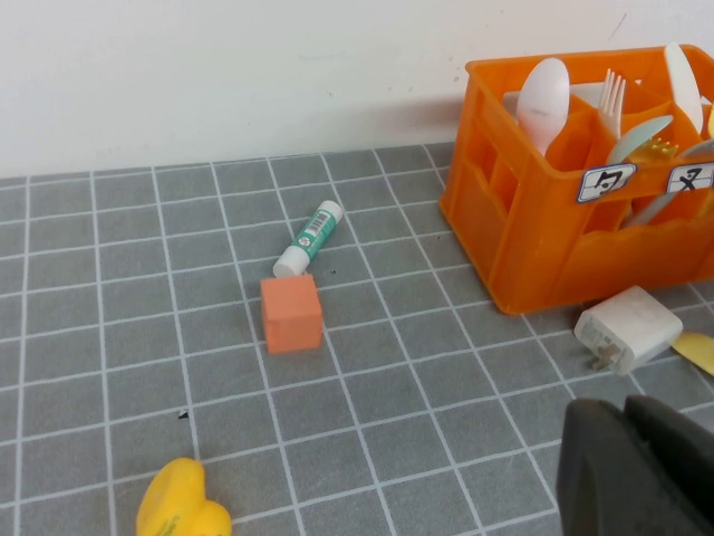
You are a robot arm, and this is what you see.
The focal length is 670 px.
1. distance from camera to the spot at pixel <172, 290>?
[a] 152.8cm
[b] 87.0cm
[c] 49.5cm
c
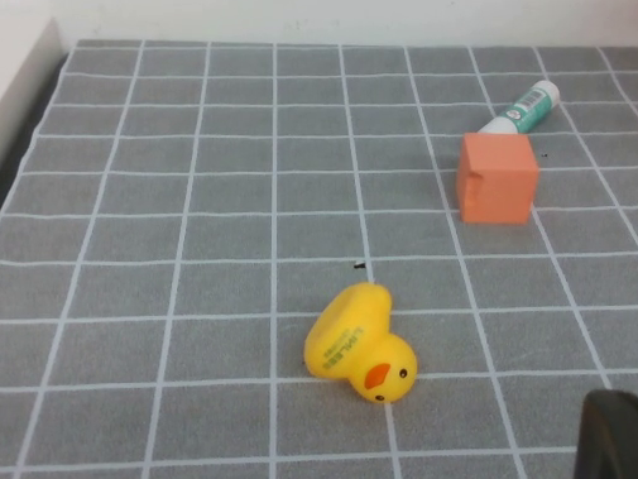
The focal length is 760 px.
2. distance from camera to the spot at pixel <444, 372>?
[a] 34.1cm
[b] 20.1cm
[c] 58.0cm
a
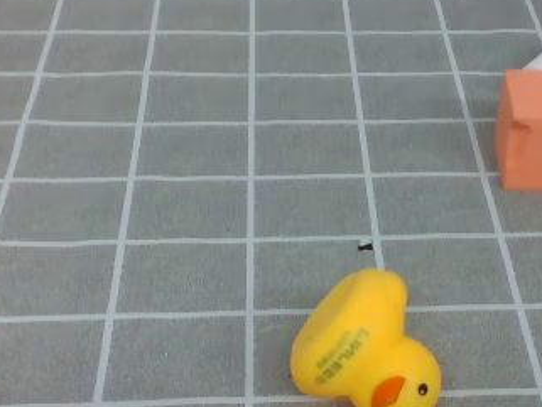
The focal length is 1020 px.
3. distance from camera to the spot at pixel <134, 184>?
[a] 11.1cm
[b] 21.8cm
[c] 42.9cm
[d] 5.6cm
c
